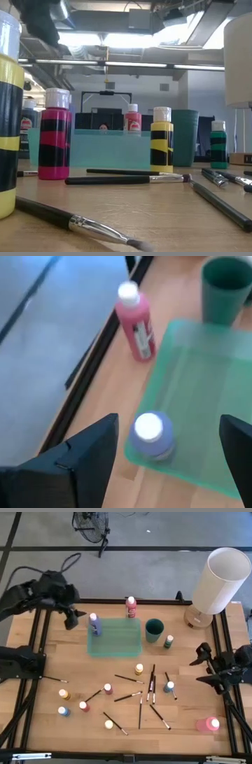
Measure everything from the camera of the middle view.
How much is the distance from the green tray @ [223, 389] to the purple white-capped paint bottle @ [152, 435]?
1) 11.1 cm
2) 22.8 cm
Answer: 2
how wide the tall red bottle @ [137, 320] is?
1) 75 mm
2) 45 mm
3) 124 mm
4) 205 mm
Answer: 2
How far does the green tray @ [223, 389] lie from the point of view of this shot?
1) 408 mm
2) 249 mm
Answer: 1
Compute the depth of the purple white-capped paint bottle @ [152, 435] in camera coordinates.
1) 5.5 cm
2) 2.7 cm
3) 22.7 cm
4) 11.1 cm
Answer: 3
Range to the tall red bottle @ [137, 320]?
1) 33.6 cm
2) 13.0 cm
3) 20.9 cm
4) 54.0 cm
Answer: 1
